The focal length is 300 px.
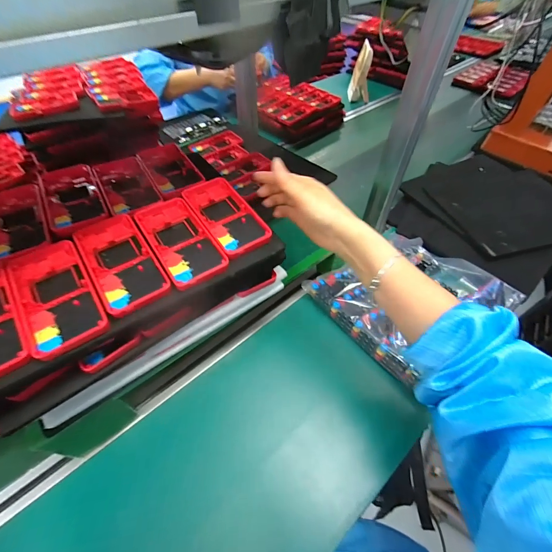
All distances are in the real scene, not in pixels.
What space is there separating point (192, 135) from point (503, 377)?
3.508 ft

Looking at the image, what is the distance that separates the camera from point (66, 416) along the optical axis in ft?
1.11

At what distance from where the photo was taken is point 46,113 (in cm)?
61.7

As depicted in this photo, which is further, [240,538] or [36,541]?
[240,538]

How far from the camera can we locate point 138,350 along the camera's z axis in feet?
1.10

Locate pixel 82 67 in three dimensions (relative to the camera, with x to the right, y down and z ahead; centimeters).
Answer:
(-51.7, -55.7, 79.2)

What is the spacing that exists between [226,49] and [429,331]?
425 millimetres

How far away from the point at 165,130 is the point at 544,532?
120.1cm

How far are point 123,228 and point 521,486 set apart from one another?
43.5cm

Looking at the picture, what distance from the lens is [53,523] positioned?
40.4 cm

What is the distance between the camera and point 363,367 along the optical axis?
0.58 m

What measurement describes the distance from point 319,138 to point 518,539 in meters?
1.07

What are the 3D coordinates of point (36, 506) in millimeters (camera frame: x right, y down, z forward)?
(-315, 304, 389)

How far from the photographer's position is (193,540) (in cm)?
53.6

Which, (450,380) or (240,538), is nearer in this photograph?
(450,380)

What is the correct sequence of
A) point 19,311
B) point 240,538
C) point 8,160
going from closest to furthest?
point 19,311 → point 240,538 → point 8,160

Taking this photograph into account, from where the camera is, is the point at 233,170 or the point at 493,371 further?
the point at 233,170

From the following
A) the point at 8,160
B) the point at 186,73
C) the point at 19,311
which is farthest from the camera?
the point at 186,73

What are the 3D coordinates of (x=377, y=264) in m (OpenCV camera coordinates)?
(0.118, -0.014, 0.342)

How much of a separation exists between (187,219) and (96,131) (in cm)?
48.1

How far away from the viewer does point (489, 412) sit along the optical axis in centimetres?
27.5

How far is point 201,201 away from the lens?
38.4 centimetres

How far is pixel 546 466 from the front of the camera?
0.21 meters
